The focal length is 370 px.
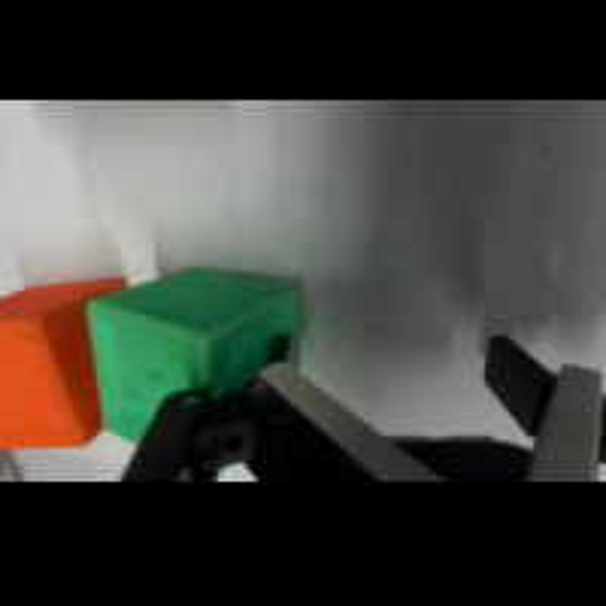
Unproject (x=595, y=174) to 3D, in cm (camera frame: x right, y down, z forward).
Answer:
(10.9, -4.8, 13.2)

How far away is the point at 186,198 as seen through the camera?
0.514 feet

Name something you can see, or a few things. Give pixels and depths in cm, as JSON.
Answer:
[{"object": "red block", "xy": [34, 368], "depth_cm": 13.6}, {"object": "green block", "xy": [189, 349], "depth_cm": 11.0}]

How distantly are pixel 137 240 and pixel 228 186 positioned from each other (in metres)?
0.050

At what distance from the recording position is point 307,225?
153mm

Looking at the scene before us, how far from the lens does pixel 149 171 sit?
15.5 centimetres

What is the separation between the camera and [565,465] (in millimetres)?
72

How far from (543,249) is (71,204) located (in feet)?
0.660

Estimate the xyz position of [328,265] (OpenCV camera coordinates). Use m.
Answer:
(0.011, -0.016, 0.157)

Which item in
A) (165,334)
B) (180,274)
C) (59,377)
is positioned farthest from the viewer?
(180,274)

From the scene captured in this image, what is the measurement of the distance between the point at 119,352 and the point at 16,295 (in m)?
0.085

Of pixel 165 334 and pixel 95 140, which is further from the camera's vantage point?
pixel 95 140

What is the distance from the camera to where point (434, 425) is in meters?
0.176

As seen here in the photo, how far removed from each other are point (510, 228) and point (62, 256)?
19.7cm

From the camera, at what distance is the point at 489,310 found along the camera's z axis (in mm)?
154

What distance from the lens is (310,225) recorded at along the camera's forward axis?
0.153m

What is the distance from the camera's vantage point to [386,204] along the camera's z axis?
5.74 inches

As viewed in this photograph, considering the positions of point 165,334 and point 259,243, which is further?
point 259,243
